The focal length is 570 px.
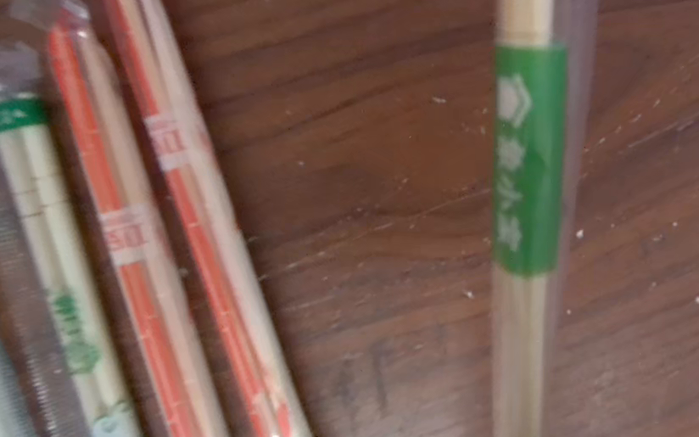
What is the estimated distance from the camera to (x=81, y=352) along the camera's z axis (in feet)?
0.520

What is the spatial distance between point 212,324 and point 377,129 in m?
0.061

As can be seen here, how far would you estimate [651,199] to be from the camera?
0.473ft

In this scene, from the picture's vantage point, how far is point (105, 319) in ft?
0.529

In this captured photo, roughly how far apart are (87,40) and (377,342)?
9.7 centimetres

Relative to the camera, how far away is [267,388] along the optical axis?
0.502 feet

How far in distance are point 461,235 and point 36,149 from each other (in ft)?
0.336

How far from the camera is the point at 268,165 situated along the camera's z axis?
6.01 inches

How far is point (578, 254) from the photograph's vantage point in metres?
0.148

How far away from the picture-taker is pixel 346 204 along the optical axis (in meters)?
0.152

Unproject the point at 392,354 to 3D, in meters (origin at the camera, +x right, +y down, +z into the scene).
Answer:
(0.013, 0.033, 0.155)

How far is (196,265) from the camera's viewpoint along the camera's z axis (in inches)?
6.14

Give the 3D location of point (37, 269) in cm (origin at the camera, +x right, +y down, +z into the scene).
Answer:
(-7.1, 1.0, 15.9)

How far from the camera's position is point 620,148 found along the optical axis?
0.144 m

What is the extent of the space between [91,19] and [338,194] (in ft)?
0.229

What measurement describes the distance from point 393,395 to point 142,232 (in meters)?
0.072

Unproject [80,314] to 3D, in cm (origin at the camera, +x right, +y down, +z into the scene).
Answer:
(-6.1, 2.0, 15.7)

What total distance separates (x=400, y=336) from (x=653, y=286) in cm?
7.1
